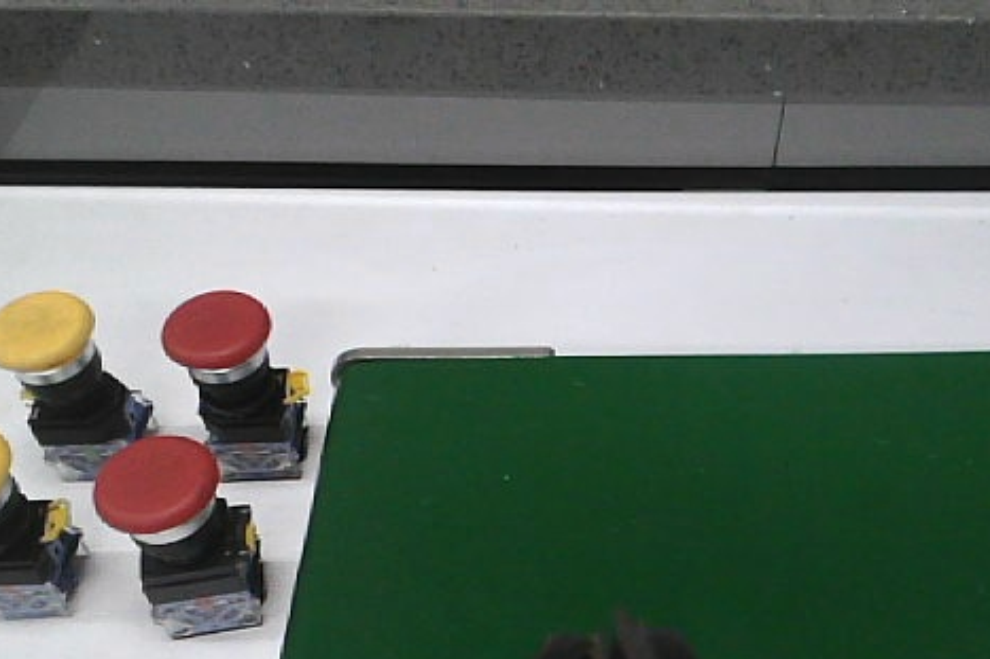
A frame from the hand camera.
If I'm looking through this camera, how far away is the yellow button seen at x=39, y=333?
14.6 inches from the camera.
how far the red button seen at x=217, y=329 from the yellow button seen at x=39, y=333
Roughly 2.4 inches.
I'm about to grab the red button seen at x=217, y=329. How wide is it?
Maybe 1.4 inches.
